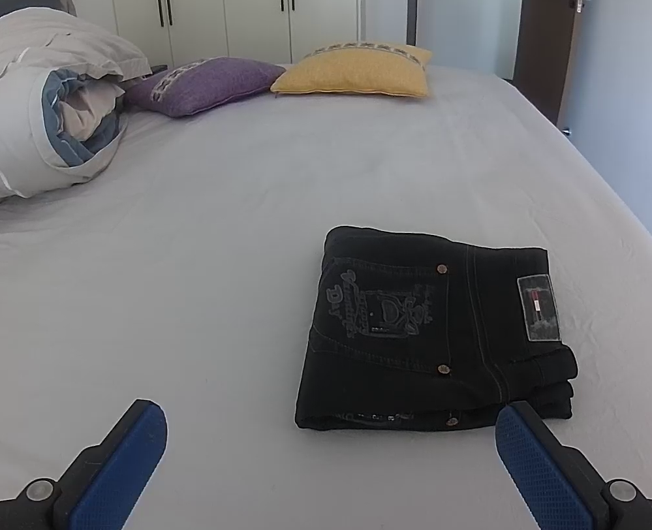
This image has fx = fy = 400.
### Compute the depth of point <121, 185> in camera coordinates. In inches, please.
28.2 in

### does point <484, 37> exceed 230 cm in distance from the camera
yes

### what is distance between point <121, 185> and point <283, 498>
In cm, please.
67.0 cm

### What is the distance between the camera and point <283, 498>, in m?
0.276 m

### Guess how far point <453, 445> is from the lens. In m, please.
0.307 m

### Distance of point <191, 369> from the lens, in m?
0.379 m

